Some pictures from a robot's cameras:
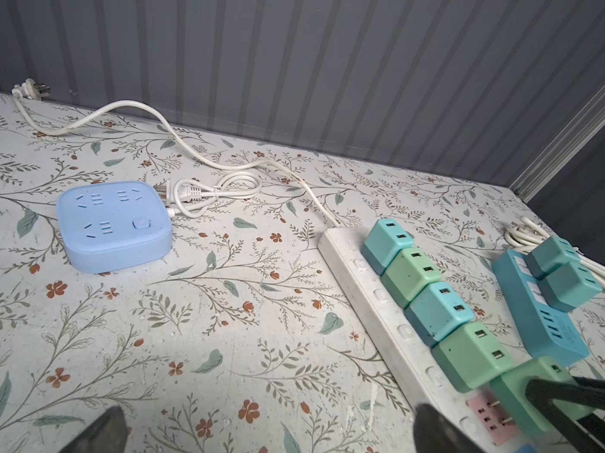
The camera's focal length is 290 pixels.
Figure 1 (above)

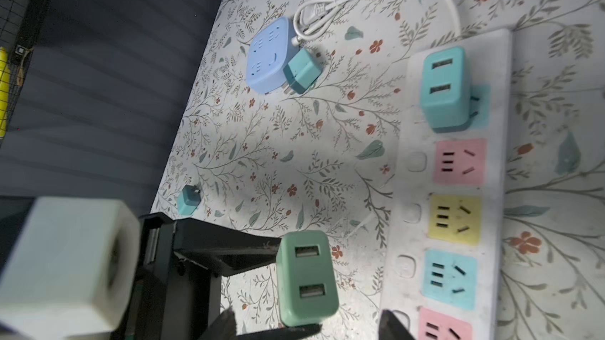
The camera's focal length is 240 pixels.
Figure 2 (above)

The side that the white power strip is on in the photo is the right.
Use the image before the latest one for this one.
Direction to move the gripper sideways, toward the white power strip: right.
